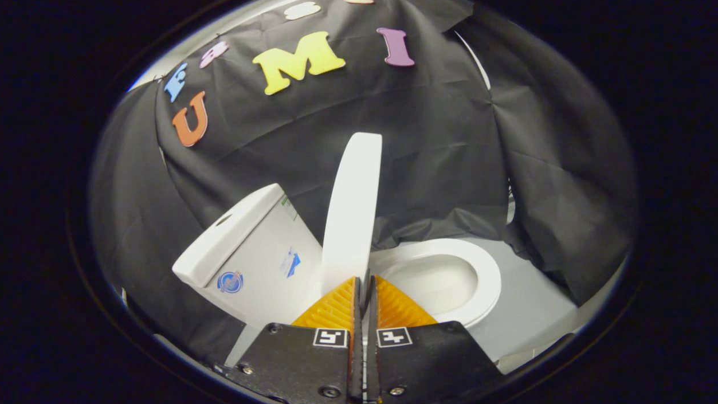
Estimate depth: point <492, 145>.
It's roughly 0.775 metres from the lens.

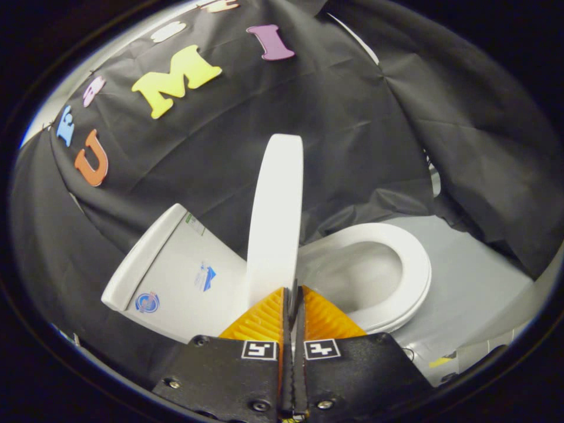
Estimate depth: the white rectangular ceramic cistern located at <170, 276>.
It's roughly 0.319 metres from the lens.

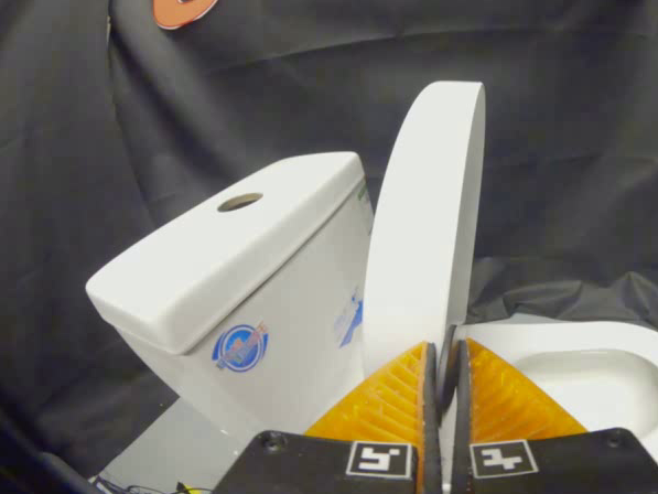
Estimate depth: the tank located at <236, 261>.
It's roughly 0.257 metres from the lens.

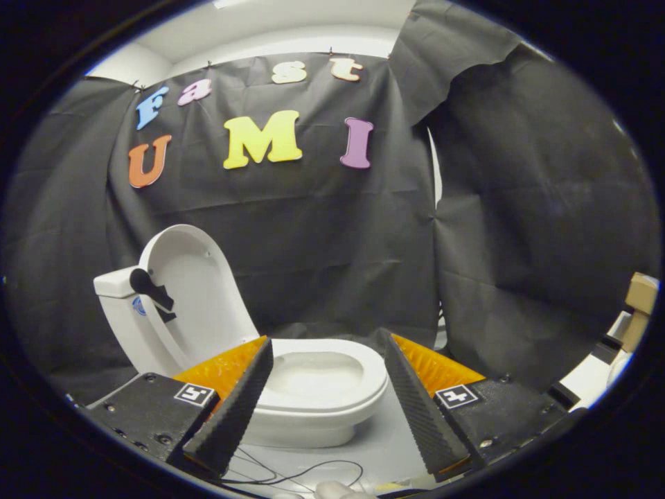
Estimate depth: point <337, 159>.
It's roughly 1.013 metres from the lens.

